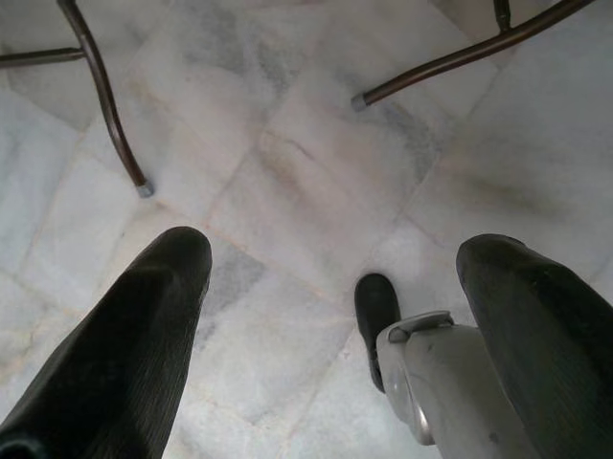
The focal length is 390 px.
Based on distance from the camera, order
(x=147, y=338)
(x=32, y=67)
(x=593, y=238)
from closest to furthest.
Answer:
1. (x=147, y=338)
2. (x=593, y=238)
3. (x=32, y=67)

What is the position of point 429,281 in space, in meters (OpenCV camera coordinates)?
(0.194, 0.087, 0.635)

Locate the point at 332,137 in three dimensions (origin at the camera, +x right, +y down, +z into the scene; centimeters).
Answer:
(3.9, -15.3, 65.8)

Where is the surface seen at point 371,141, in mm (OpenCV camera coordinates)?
(102, -146, 654)

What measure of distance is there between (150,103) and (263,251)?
324 mm

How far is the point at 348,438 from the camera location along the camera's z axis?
62.8 centimetres

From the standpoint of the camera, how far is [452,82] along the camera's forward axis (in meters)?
0.651

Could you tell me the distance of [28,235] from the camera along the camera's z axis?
0.679 m

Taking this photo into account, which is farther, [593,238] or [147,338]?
[593,238]

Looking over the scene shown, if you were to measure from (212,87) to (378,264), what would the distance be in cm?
41.4

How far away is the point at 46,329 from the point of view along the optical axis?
66.9 centimetres

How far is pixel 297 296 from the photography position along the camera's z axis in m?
0.645

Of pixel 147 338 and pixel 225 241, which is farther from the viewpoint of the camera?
pixel 225 241

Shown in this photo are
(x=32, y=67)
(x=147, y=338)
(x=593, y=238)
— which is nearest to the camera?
(x=147, y=338)

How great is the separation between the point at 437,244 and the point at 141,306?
619mm

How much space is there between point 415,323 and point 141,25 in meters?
0.685

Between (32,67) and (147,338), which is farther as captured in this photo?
(32,67)

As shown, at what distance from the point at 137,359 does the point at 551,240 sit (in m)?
0.713

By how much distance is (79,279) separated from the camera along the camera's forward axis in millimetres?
670

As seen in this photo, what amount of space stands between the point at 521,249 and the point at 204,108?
2.167 ft

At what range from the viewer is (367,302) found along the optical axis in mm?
604

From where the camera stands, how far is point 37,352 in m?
0.668

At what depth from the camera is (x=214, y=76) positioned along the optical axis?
674mm
